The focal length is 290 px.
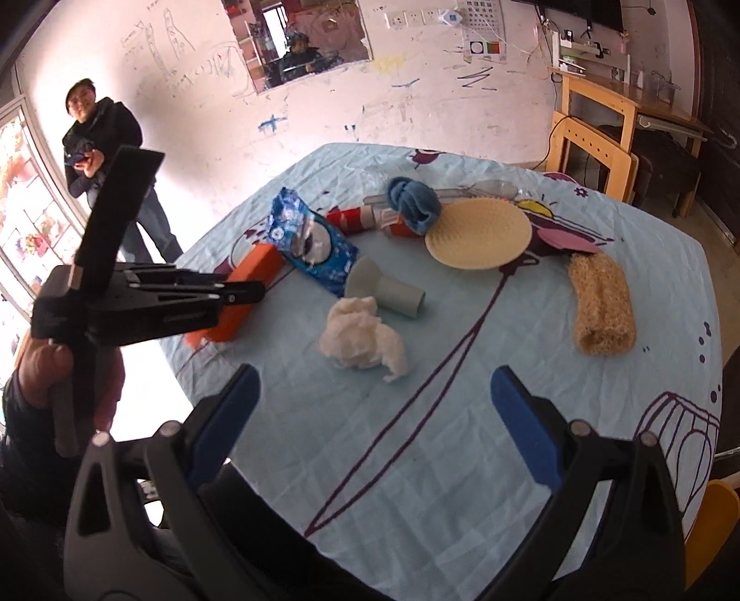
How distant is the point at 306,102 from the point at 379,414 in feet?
4.712

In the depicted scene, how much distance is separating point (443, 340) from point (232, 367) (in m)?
0.151

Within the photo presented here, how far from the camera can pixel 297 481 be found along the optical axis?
0.425 ft

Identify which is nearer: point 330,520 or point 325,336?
point 330,520

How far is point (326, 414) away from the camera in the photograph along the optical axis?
15.4cm

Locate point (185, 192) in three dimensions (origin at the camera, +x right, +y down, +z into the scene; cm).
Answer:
(-111.6, -58.7, 134.2)

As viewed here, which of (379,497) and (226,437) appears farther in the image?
(379,497)

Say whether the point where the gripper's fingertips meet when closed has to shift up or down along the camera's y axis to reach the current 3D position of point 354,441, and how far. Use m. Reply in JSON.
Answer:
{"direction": "down", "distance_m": 0.046}

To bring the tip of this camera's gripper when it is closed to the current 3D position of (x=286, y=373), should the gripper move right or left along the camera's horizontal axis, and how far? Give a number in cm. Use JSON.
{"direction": "left", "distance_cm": 5.9}

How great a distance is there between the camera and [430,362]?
6.48 inches

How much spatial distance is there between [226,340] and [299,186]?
23.4 centimetres

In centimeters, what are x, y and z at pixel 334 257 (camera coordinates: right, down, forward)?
(-3.0, -2.6, 21.1)

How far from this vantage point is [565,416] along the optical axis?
12.3 cm

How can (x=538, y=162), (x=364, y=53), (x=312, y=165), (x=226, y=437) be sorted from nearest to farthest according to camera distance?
(x=226, y=437) < (x=312, y=165) < (x=364, y=53) < (x=538, y=162)

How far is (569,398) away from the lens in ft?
0.420

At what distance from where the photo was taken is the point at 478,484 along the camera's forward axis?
0.113 meters

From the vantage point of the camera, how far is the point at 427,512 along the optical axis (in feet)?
0.356

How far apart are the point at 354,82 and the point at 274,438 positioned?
144.0 centimetres

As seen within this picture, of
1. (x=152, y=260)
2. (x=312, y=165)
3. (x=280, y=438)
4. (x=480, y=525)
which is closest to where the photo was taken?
(x=480, y=525)

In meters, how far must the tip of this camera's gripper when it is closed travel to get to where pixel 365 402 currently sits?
0.038

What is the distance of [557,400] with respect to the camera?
5.12 inches

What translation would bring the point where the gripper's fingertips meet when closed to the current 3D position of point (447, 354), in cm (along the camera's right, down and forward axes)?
(4.3, 0.1, 3.7)

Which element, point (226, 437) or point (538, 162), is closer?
point (226, 437)

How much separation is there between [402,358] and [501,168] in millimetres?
262

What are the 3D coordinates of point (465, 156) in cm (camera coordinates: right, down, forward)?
(11.5, -17.1, 31.8)

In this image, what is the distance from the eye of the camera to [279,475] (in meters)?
0.132

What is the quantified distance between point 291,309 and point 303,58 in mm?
1352
